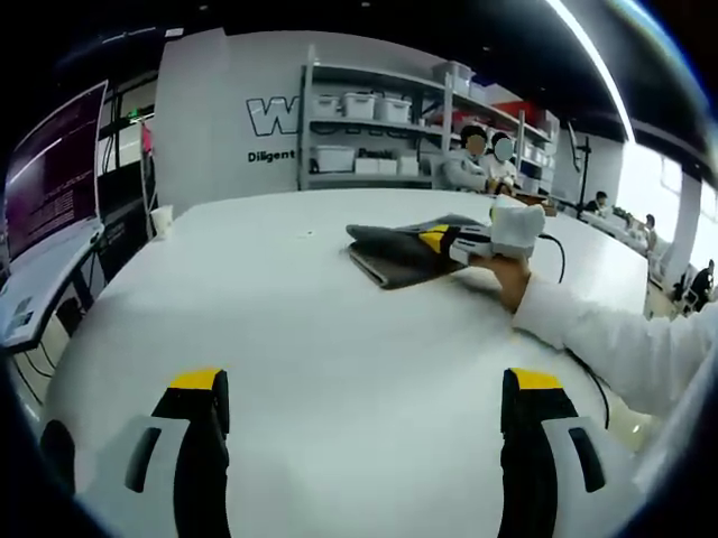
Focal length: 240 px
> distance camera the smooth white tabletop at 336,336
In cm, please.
24.9 cm
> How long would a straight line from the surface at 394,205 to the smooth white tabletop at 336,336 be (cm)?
65.3 cm
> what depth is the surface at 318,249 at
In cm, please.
45.5 cm
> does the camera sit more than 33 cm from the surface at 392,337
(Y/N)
N
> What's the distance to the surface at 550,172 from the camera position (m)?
3.414 m
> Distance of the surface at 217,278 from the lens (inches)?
13.4 in
